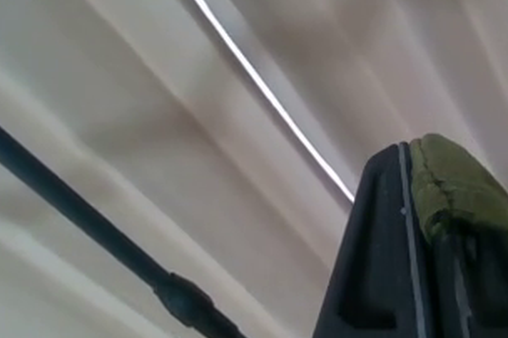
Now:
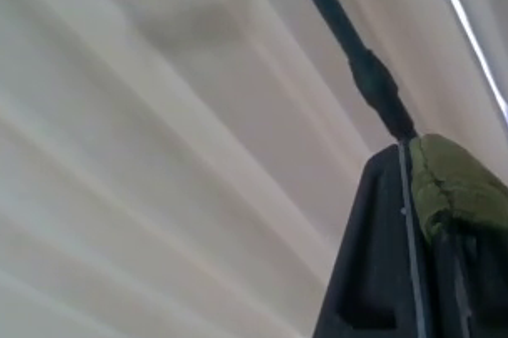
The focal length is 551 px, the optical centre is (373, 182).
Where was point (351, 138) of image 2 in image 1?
[236, 285]
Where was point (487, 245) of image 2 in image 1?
on the gripper
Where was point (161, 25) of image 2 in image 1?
[18, 200]
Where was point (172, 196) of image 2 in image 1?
out of view
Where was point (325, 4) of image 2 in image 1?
[113, 244]
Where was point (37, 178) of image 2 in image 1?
out of view
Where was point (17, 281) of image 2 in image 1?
out of view
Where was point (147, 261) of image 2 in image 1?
out of view
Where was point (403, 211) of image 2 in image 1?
on the gripper
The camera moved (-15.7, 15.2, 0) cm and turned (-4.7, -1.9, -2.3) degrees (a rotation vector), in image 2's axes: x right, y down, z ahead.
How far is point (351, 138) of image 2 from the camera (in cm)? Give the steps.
Same point in image 1: (236, 285)
Lens distortion: small
With the camera's turn undone = (236, 285) rotated by (4.7, 1.9, 2.3) degrees = (254, 233)
Parallax in x = 254 − 351 = -97 px
Pixels from centre = 254 − 373 = -119 px
Depth = (focal length × move right − pixels from centre × move ahead) / parallax = (551 × (-15.7) − (-119) × 0) / (-97) = (-8650.7 − 0) / (-97) = -8650.7 / (-97) = 89.2 cm
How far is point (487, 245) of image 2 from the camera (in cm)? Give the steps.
Same point in image 1: it moves with the camera, so can't triangulate
Depth ≈ 9.5 cm
